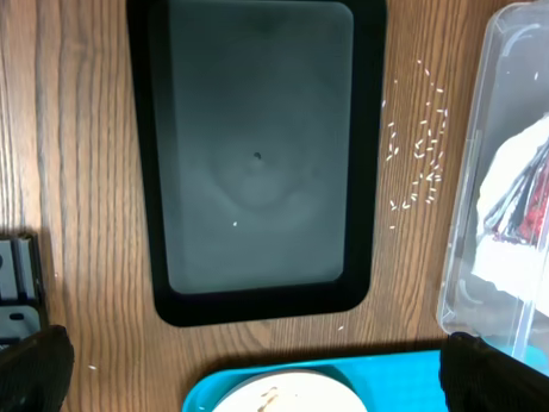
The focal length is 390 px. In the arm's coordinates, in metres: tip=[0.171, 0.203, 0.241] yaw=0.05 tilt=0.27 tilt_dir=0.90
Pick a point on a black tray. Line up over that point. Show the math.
Black tray: at (259, 67)
Where the gripper would land: (206, 178)
Offset right in the image ~ 0.046 m
Offset up in the image ~ 0.091 m
Image right, in the arm's axes = (cos(yaw), sin(yaw)) = (cos(0.05), sin(0.05)) = (0.999, 0.050)
Image up, in the arm's axes = (-sin(yaw), cos(yaw)) = (-0.050, 0.999)
Move = offset right * image right + offset up * image up = 0.046 * (0.999, 0.050) + 0.091 * (-0.050, 0.999) = (0.041, 0.093) m
Goal = tip + move = (0.171, 0.203) + (0.041, 0.093) = (0.212, 0.296) m
Length of the move = sqrt(0.041**2 + 0.093**2) = 0.102 m
Already lined up (within 0.02 m)? 0.102 >= 0.02, so no
